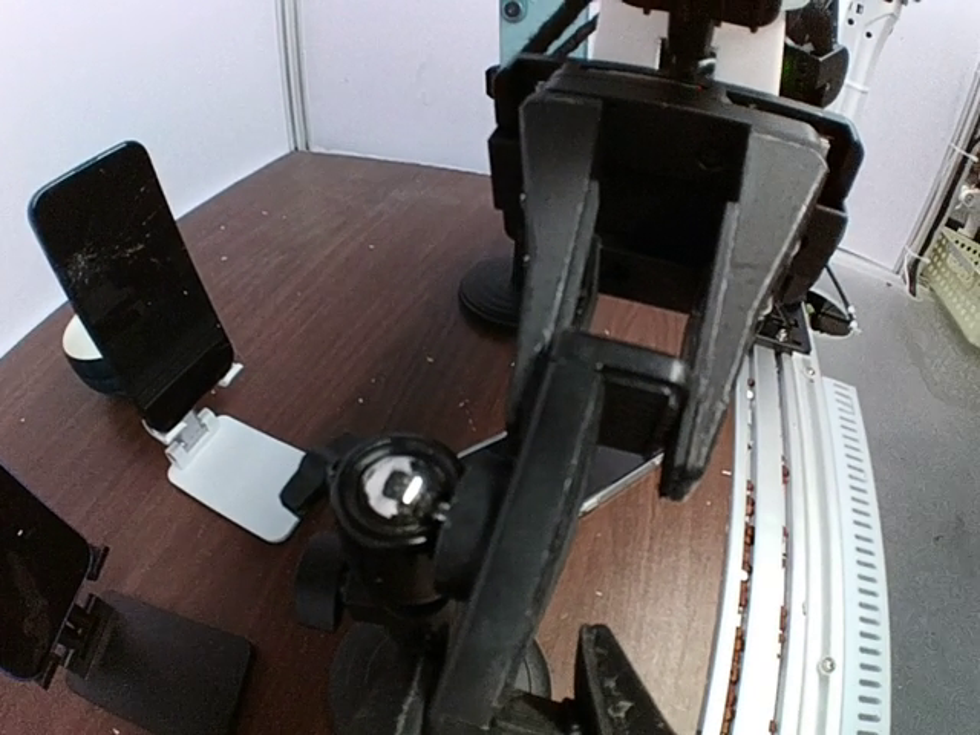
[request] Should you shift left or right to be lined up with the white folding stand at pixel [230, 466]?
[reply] Pretty sure it's left.
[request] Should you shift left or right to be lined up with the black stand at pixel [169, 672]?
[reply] Pretty sure it's left.
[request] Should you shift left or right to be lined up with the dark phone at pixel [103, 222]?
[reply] Pretty sure it's left.
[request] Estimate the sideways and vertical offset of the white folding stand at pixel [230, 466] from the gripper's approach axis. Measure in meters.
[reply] It's 0.187m left and 0.092m down in the gripper's frame.
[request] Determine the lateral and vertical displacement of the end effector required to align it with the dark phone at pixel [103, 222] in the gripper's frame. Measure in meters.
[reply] To line the gripper up with the dark phone at pixel [103, 222] in its own frame, it should move 0.191m left and 0.080m up.
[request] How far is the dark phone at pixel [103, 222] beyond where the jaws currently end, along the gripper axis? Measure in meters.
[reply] That'd be 0.134m.
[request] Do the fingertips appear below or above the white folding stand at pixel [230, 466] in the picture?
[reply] The fingertips appear below the white folding stand at pixel [230, 466] in the picture.
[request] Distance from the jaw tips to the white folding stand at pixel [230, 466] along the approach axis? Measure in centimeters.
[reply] About 19.6cm, forward only.
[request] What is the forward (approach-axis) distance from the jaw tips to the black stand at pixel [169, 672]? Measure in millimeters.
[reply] 61mm forward.
